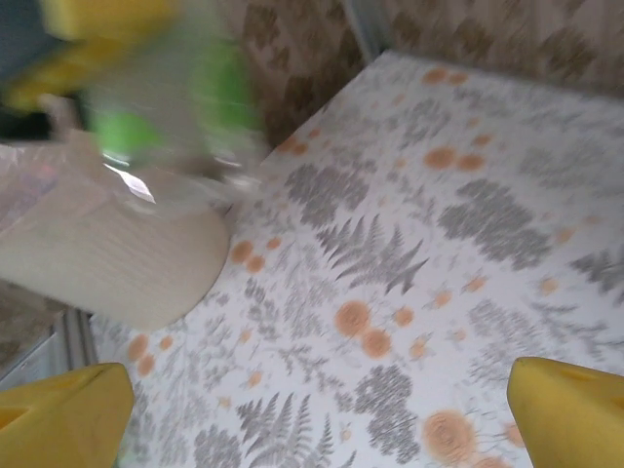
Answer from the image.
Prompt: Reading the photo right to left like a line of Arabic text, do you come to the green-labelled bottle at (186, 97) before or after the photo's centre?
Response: After.

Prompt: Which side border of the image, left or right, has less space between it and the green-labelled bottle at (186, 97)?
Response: Left.

